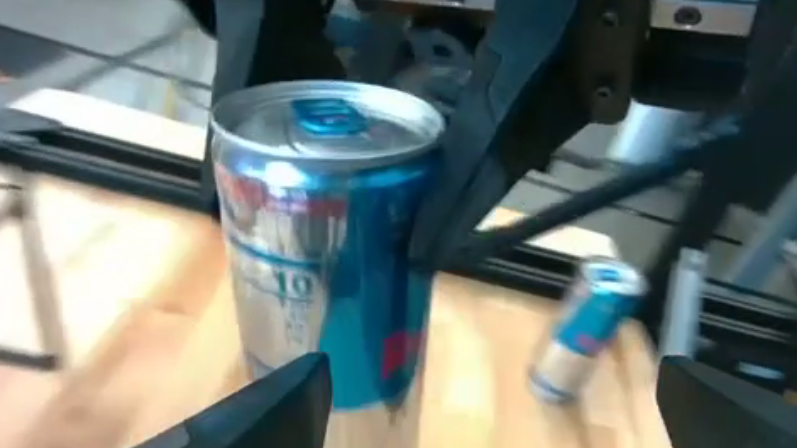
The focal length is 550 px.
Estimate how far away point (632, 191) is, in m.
0.55
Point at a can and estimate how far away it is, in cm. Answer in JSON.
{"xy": [324, 142], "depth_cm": 11.0}
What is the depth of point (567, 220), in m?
0.57
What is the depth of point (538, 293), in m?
0.63
